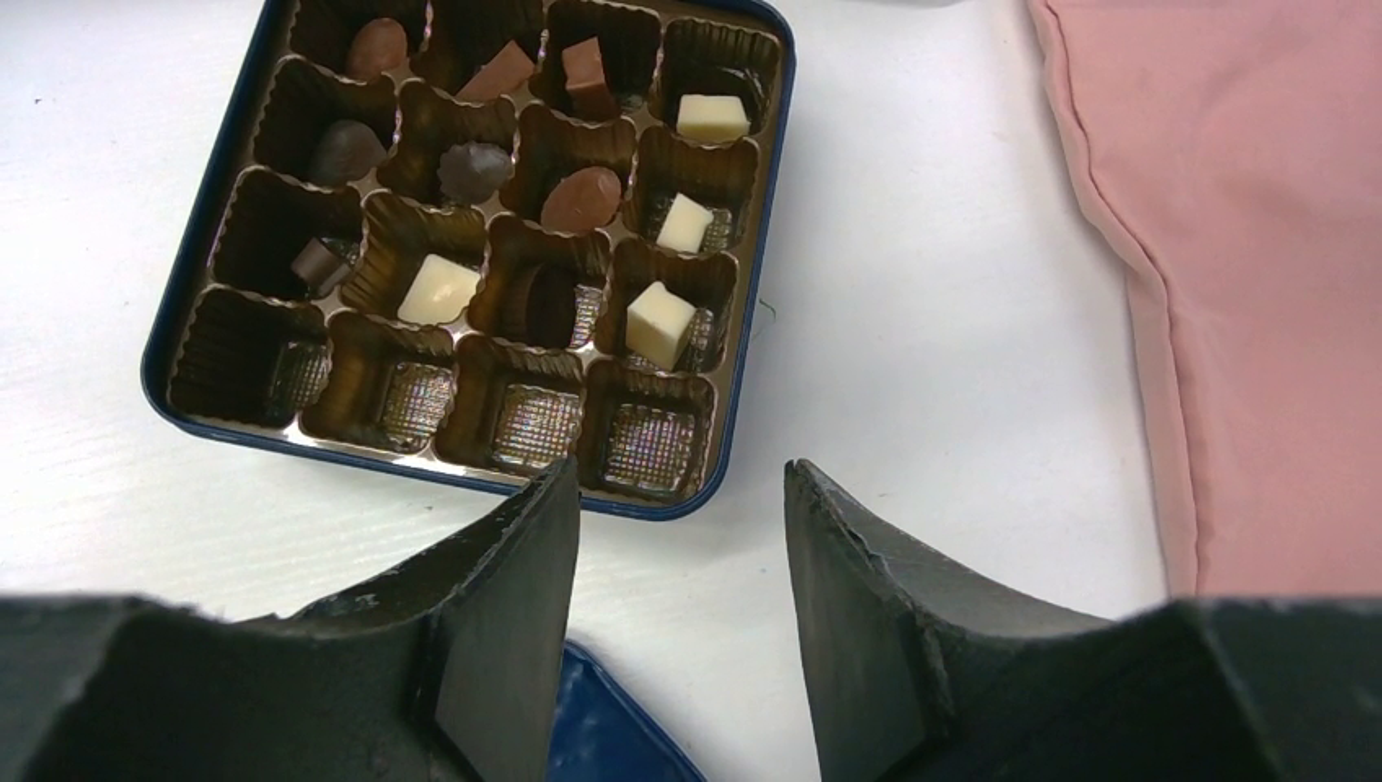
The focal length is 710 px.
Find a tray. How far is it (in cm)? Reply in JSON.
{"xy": [290, 370], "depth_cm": 26.5}
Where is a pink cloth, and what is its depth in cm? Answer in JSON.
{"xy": [1216, 93], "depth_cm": 27.9}
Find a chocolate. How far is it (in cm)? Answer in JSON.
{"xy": [582, 202], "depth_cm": 26.7}
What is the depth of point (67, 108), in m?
0.291
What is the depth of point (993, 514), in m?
0.272
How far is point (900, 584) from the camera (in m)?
0.081
